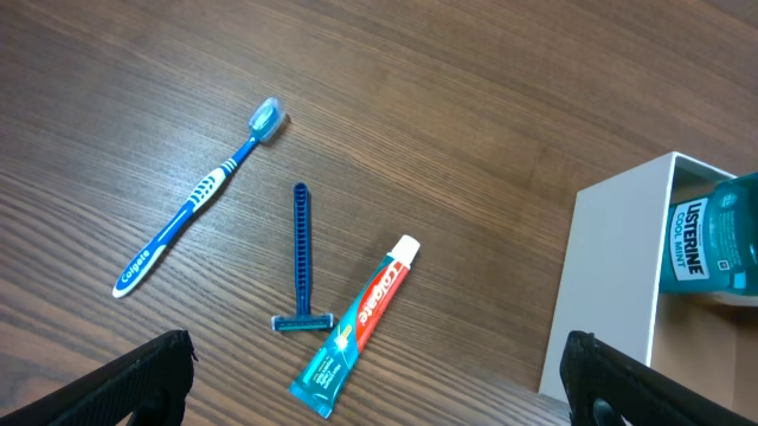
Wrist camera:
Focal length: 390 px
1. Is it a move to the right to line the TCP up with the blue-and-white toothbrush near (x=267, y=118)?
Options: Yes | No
No
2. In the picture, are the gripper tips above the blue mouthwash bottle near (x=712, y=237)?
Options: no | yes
no
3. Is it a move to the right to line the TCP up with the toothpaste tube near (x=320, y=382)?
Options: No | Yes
No
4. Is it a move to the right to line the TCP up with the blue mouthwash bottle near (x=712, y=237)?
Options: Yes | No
Yes
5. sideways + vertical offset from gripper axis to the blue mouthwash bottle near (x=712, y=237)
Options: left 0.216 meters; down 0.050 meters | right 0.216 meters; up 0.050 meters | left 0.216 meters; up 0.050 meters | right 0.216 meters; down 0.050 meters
right 0.216 meters; down 0.050 meters
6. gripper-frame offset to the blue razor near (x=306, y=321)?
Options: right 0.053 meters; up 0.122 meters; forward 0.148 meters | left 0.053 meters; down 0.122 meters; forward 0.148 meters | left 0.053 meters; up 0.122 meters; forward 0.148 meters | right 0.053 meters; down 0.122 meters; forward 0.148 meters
left 0.053 meters; down 0.122 meters; forward 0.148 meters
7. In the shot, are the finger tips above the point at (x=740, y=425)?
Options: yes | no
yes
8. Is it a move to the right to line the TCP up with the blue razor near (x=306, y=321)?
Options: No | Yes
No
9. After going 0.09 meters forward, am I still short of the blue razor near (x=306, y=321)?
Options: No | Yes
Yes
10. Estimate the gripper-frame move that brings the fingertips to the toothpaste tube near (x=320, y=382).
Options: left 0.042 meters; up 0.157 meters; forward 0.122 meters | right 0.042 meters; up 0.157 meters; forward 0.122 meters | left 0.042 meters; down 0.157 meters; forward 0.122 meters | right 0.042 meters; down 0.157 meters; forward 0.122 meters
left 0.042 meters; down 0.157 meters; forward 0.122 meters
